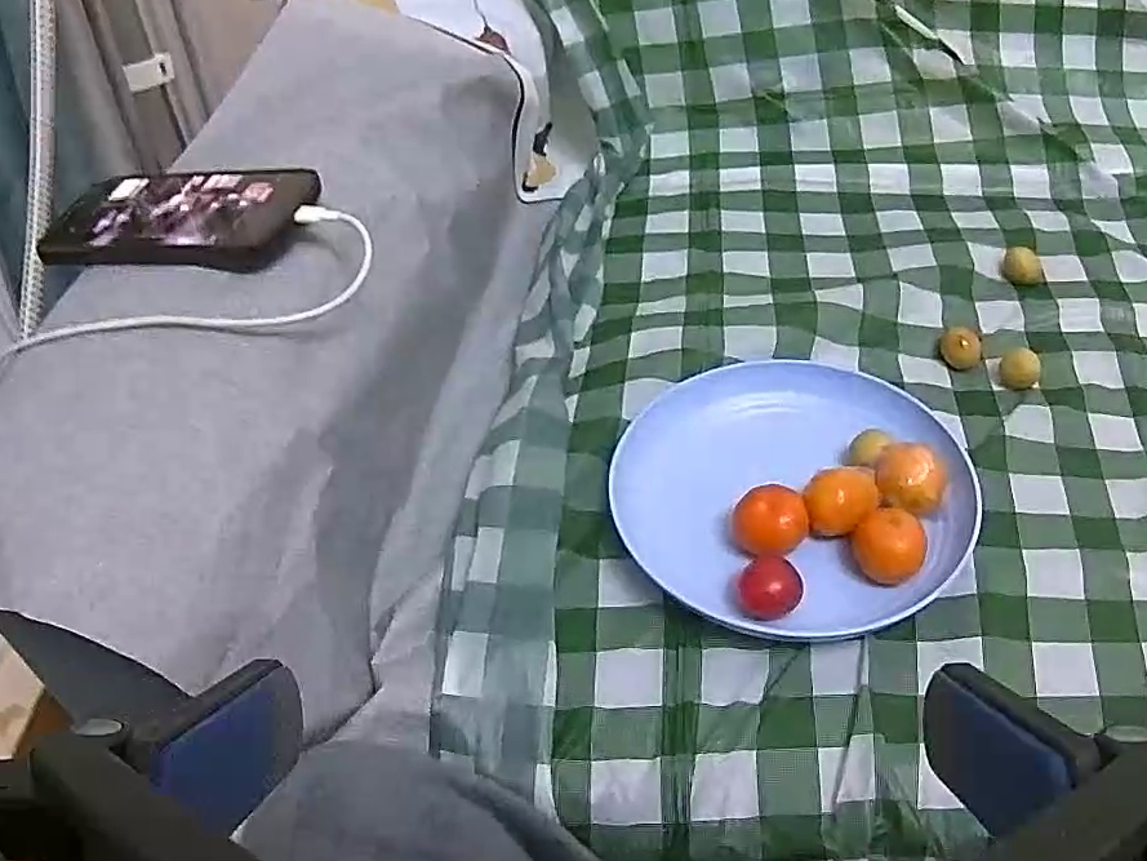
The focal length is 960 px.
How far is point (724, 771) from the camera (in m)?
0.412
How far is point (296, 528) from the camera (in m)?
0.396
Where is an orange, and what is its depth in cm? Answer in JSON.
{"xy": [892, 535], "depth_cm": 46.5}
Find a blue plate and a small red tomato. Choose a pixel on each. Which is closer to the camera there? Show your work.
Blue plate: pixel (734, 430), depth ≈ 55.1 cm
Small red tomato: pixel (770, 587), depth ≈ 45.3 cm
Comparison: 45.3 < 55.1
Closer: small red tomato
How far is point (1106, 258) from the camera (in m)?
0.658
